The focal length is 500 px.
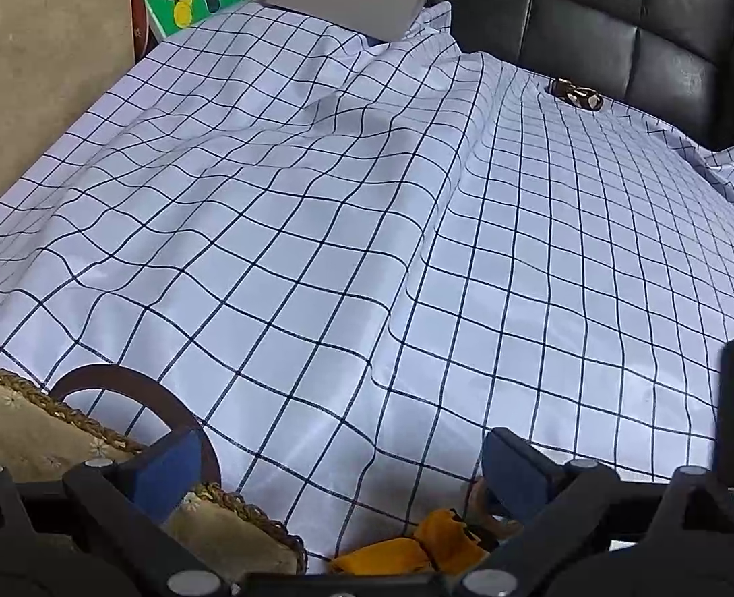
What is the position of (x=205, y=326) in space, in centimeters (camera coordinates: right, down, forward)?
(-9.7, 1.6, 29.5)

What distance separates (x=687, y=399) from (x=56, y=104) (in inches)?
27.45

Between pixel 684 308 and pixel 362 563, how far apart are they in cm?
38.2

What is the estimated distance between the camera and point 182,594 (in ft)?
0.177

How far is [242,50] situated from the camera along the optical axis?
56.9 centimetres

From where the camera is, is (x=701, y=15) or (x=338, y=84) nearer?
(x=338, y=84)

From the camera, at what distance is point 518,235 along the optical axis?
443mm

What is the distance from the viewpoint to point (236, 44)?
0.574 m

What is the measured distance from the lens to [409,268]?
0.355m

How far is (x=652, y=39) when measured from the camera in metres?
0.883

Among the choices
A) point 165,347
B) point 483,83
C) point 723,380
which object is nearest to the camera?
point 165,347

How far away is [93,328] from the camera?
0.272 meters

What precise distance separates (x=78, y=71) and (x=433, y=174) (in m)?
0.432

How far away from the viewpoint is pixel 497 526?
26.5 cm

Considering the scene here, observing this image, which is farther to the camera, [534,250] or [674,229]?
[674,229]

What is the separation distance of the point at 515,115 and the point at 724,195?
42.8 centimetres

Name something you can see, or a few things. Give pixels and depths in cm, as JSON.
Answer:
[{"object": "checked sheet", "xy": [407, 229], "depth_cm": 36.2}, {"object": "orange soft toy", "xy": [407, 549], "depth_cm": 23.7}]

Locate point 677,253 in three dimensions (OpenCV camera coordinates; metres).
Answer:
(0.342, -0.052, 0.478)
